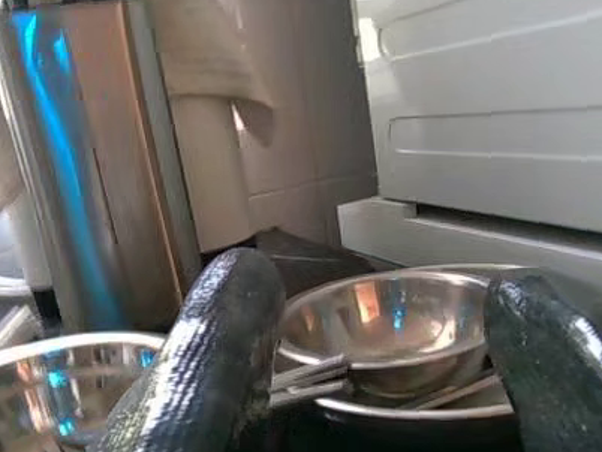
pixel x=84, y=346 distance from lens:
28.8 cm
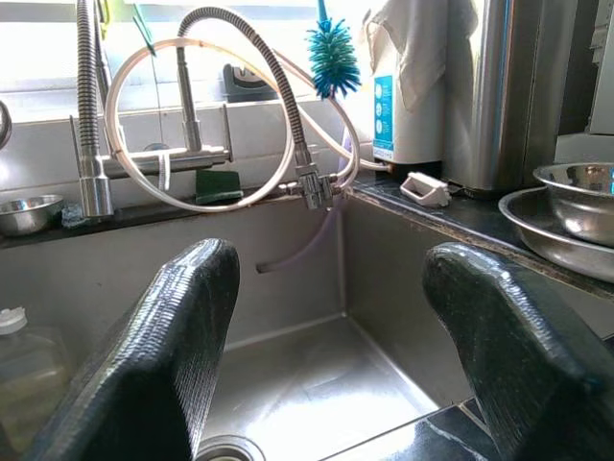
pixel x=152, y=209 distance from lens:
51.4 cm
